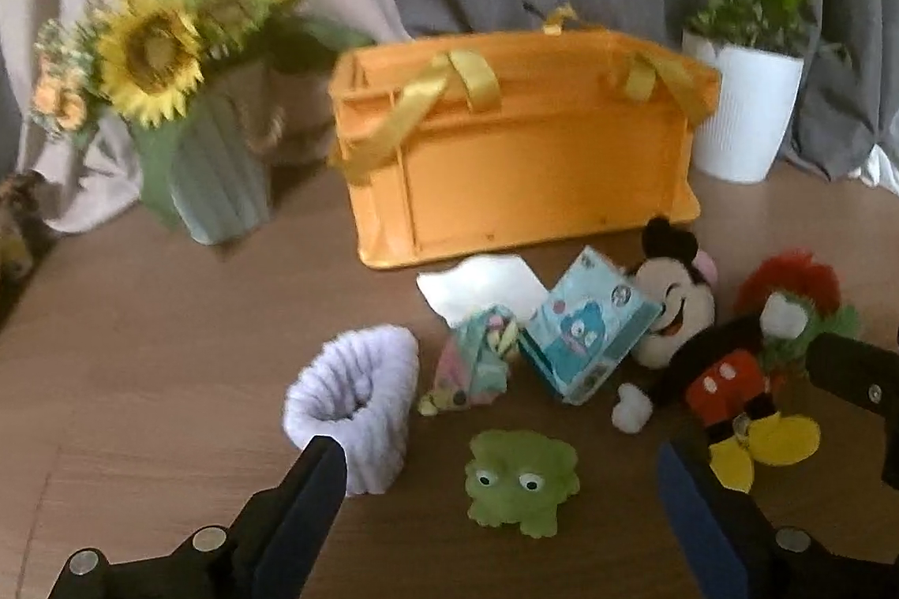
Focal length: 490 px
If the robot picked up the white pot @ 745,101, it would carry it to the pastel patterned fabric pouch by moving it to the left in the frame.
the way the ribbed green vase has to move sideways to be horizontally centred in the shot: right.
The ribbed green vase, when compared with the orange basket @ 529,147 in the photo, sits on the left.
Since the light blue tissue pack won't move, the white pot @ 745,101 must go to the left in the image to meet it.
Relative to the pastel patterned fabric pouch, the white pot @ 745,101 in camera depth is farther.
